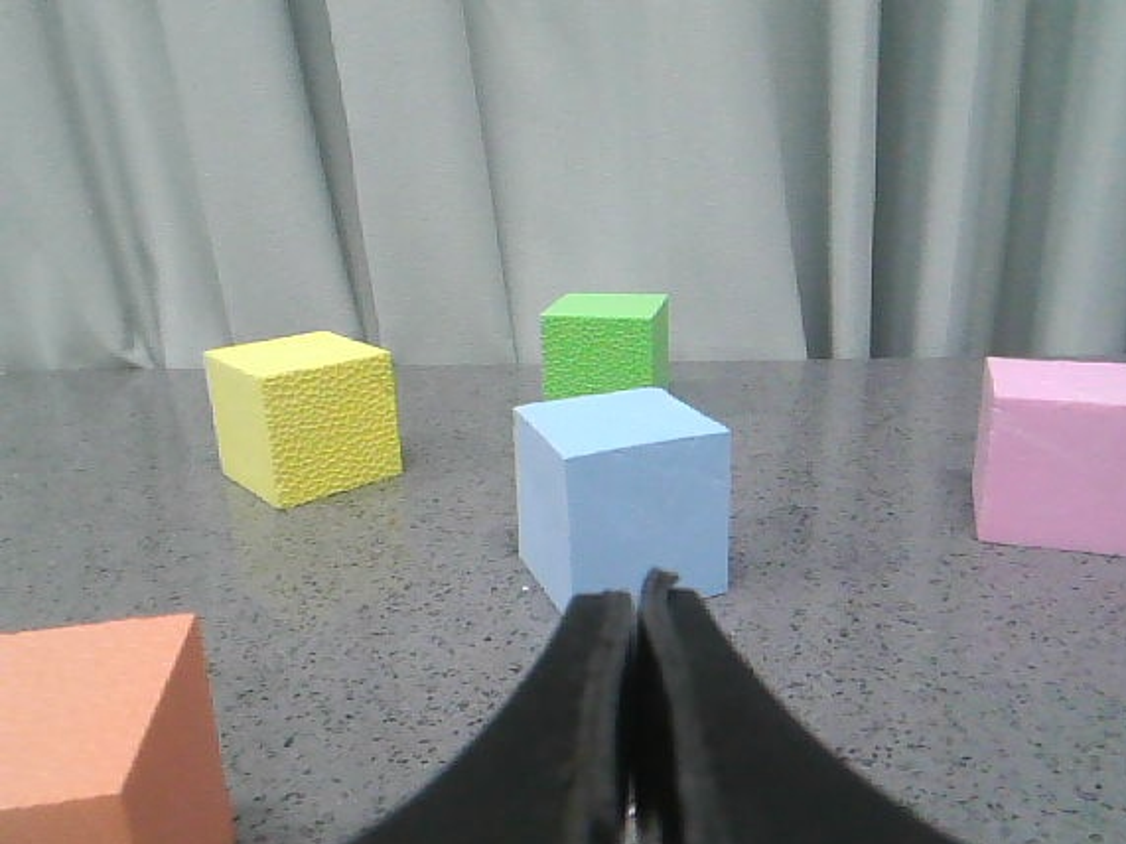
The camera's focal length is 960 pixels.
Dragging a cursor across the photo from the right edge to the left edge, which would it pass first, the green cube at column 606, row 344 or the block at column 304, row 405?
the green cube
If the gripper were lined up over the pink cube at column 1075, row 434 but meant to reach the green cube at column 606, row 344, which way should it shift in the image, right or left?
left
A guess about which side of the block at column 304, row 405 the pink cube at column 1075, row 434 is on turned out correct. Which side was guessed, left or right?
right
